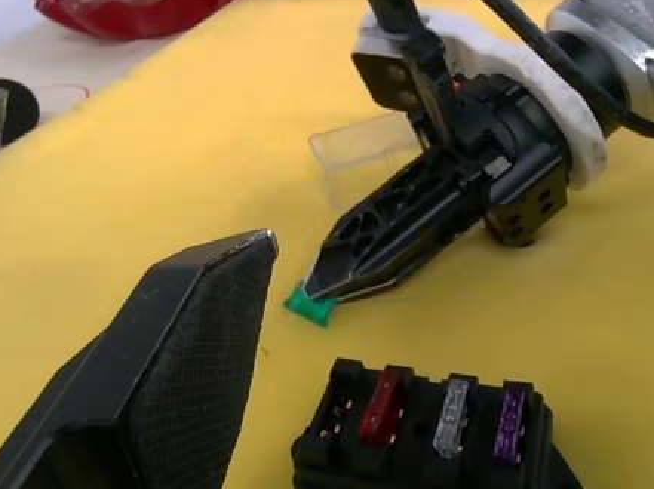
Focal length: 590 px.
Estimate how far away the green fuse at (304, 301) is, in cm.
22.8
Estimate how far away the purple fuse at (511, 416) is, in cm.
15.1
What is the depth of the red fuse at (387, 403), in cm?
15.3
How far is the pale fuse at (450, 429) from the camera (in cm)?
15.3
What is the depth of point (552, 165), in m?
0.21
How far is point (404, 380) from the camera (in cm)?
16.0
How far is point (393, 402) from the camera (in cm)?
15.4
